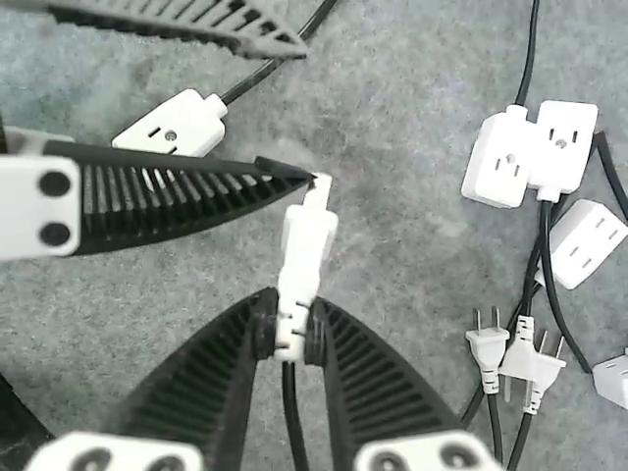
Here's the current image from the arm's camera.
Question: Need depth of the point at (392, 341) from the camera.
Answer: 262mm.

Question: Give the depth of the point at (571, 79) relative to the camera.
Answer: 267mm.

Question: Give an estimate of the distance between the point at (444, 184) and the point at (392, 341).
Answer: 97mm.

